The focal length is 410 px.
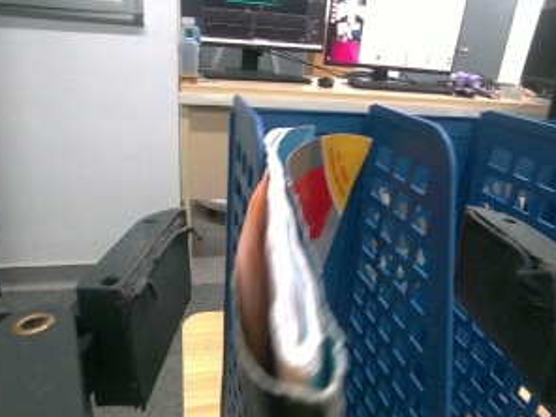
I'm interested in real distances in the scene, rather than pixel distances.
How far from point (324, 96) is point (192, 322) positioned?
1.24 metres

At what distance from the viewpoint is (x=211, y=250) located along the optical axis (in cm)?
185.0

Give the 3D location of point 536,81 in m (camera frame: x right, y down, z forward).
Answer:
(1.346, -0.661, 2.105)

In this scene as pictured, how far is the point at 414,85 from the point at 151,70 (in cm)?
115.6

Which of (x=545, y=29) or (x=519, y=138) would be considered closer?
(x=519, y=138)

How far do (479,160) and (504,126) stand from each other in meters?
0.03

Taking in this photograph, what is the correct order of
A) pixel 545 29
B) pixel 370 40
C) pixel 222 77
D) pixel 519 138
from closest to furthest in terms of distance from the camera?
1. pixel 519 138
2. pixel 222 77
3. pixel 370 40
4. pixel 545 29

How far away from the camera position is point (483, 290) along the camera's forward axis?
0.09m

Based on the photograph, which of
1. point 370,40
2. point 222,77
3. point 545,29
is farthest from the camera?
point 545,29

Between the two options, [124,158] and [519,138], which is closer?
[519,138]

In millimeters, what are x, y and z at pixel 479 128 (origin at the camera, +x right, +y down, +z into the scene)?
(132, -52, 266)

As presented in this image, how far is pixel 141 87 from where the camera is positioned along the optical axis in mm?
1341

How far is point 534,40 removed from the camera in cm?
212.3

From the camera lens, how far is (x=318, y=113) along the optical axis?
0.24m

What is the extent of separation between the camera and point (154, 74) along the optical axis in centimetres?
133.4

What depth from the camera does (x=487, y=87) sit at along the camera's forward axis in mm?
1924

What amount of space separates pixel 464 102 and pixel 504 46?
1006 millimetres

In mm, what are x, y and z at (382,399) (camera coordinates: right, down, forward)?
(63, 115, 243)

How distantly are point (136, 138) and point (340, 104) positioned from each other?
2.458 ft

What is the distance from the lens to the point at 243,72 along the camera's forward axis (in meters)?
1.79

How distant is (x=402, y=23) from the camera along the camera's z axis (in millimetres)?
1792

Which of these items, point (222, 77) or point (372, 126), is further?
point (222, 77)

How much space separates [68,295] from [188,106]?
0.80 metres
